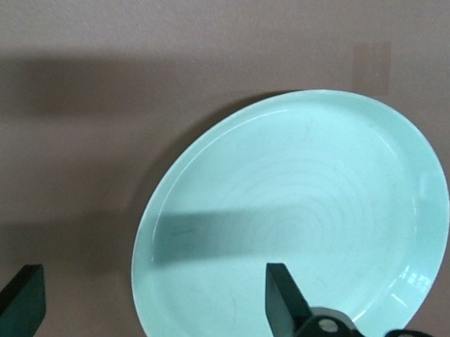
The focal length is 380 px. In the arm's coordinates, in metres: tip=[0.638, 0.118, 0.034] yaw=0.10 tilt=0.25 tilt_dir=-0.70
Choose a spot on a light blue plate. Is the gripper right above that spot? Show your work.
Light blue plate: at (321, 183)
Where the gripper would land: (147, 233)
Error right in the image ≈ 0.101 m
Error up in the image ≈ 0.015 m
Image right, in the arm's axes = (cos(yaw), sin(yaw)) = (cos(0.10), sin(0.10)) = (0.995, 0.100)
Image up, in the arm's axes = (-sin(yaw), cos(yaw)) = (-0.100, 0.995)
Move = error right * image right + error up * image up = 0.101 * (0.995, 0.100) + 0.015 * (-0.100, 0.995) = (0.099, 0.025) m
Goal = tip + move = (0.638, 0.118) + (0.099, 0.025) = (0.737, 0.143) m
Distance to move = sqrt(0.099^2 + 0.025^2) = 0.102 m
Lined up (within 0.02 m)? 0.102 >= 0.02, so no
